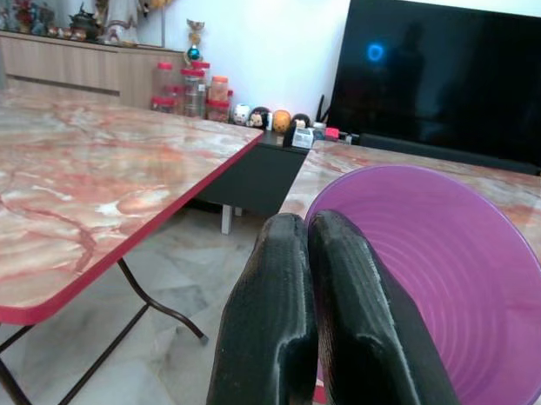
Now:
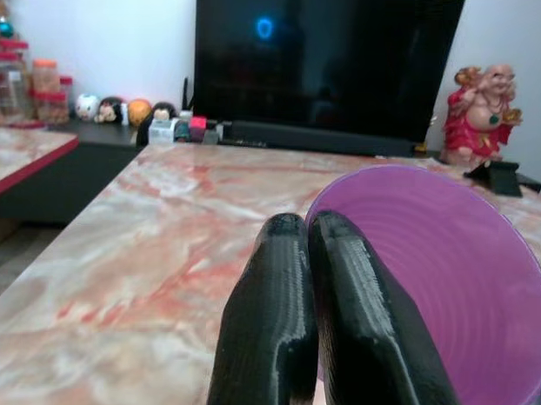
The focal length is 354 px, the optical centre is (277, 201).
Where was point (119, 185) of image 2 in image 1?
[313, 162]
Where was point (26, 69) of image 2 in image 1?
[206, 83]
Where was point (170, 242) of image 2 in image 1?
hidden
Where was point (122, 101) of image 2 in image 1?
[268, 111]
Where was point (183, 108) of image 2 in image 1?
[316, 120]
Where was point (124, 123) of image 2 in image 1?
[268, 129]
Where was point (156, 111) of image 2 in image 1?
[296, 121]
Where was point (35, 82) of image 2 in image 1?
[209, 93]
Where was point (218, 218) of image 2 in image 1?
hidden
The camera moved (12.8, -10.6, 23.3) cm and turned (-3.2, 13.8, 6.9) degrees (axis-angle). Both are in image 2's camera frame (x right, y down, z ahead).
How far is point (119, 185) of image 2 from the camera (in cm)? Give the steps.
Same point in image 1: (313, 162)
Lens distortion: small
Without the rotation = (313, 162) rotated by (3.2, -13.8, -6.9) degrees = (221, 143)
Disparity in x = 221 − 119 = 102 px
Pixels from centre = 221 − 277 = -56 px
Depth = (focal length × move right − pixels from centre × move ahead) ÷ disparity = (354 × 12.8 − (-56) × 23.3) ÷ 102 = (4531.2 − (-1304.8)) ÷ 102 = 5836 ÷ 102 = 57.2 cm
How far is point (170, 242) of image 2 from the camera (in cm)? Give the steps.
Same point in image 1: hidden, so can't triangulate
Depth ≈ 42.5 cm
